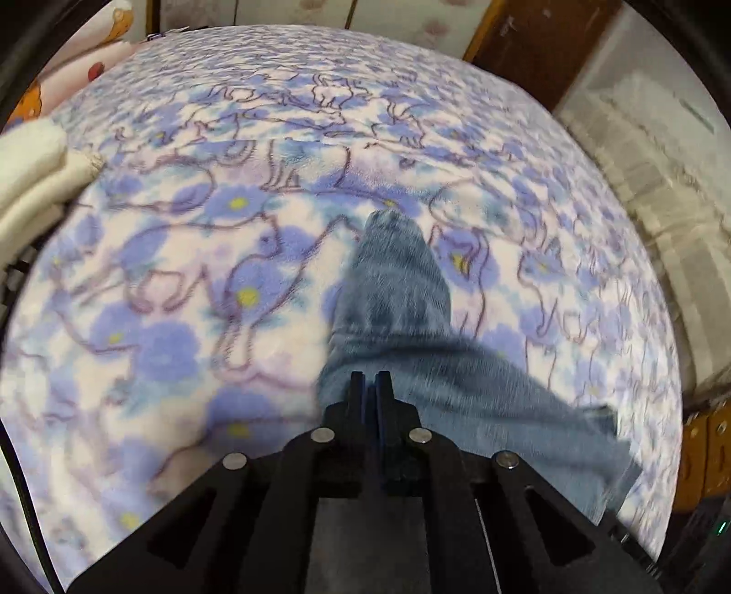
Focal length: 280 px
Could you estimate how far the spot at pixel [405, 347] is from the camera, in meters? Approximately 0.136m.
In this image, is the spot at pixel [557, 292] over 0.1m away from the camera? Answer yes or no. yes
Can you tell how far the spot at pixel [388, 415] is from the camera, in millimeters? I'd estimate 91mm.
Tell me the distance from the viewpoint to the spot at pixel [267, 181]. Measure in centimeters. It's about 18.1cm away.
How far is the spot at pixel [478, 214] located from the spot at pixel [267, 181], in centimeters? I'd say 17.1cm.
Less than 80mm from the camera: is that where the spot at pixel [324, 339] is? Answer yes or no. no
